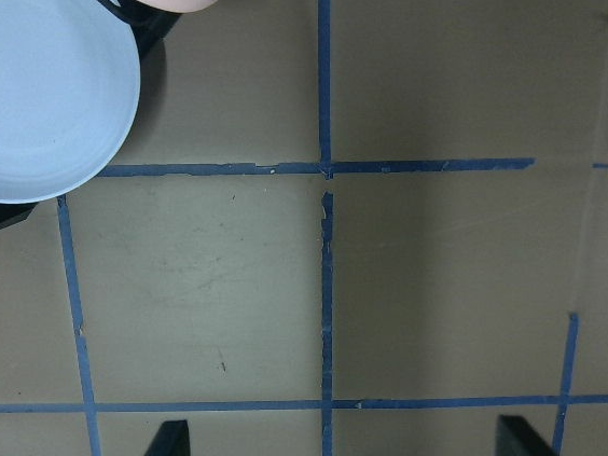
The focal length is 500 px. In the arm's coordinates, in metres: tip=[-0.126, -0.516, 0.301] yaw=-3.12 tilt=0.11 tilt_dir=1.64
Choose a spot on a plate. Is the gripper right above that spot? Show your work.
Plate: pixel (45, 70)
Going straight down, the gripper lands at: (312, 237)
Error right in the image ≈ -0.218 m
Error up in the image ≈ 0.151 m
Image right, in the arm's axes = (cos(yaw), sin(yaw)) = (cos(-3.12), sin(-3.12)) = (-1.000, -0.022)
Image up, in the arm's axes = (-sin(yaw), cos(yaw)) = (0.022, -1.000)
Move = error right × image right + error up × image up = -0.218 × (-1.000, -0.022) + 0.151 × (0.022, -1.000) = (0.221, -0.146) m
Goal = tip + move = (-0.126, -0.516) + (0.221, -0.146) = (0.095, -0.662) m
Length of the move = √(0.221² + (-0.146)²) = 0.265 m
Lined up (within 0.02 m)? 0.265 ≥ 0.02, so no
